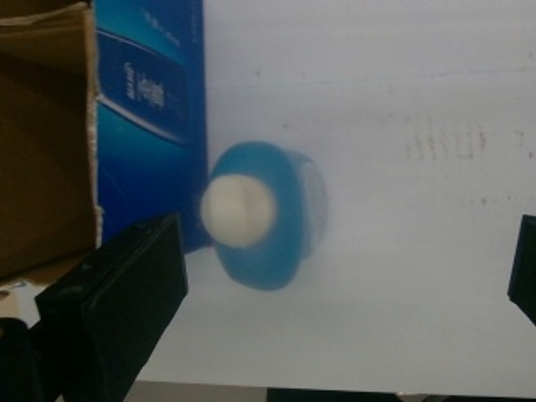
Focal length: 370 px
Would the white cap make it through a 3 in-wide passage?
yes
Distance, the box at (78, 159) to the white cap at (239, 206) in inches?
8.8 in
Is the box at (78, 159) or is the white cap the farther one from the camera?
the box
